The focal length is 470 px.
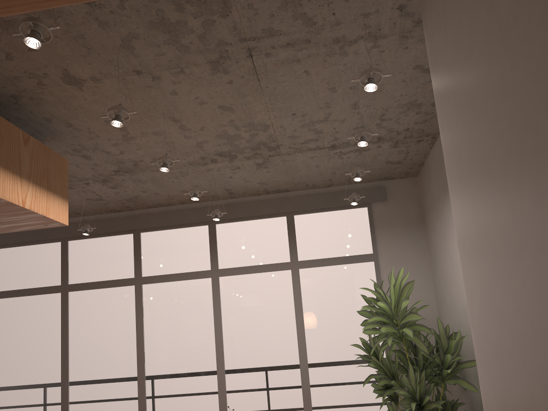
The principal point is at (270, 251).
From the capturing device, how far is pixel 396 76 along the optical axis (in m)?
3.50

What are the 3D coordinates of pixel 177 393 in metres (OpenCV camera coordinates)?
(-1.14, 1.75, 5.81)

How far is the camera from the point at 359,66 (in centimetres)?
333

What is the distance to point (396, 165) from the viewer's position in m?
5.39

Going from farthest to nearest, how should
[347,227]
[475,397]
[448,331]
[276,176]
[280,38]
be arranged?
[347,227] → [276,176] → [448,331] → [475,397] → [280,38]

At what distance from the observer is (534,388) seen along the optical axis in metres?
1.23

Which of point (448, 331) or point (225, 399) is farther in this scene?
point (225, 399)

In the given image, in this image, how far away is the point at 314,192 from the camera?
19.7 feet

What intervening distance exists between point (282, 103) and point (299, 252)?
2.46m

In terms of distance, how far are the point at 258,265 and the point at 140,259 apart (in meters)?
1.56

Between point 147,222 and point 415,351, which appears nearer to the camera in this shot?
point 415,351

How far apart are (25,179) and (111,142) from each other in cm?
99

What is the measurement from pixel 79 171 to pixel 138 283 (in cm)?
180

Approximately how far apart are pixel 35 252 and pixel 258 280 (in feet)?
10.1

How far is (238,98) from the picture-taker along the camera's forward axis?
3637mm

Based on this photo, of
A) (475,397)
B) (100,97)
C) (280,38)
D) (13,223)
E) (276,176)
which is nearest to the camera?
(280,38)

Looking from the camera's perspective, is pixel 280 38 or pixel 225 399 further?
pixel 225 399

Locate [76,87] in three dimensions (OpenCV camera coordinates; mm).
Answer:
(-1354, -1146, 3304)

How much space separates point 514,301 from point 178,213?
5.24 metres

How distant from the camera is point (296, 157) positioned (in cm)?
491

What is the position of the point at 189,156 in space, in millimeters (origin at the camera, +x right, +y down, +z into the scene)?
(-803, -936, 4664)

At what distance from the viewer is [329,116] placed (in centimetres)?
407

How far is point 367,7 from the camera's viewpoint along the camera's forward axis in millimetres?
2731
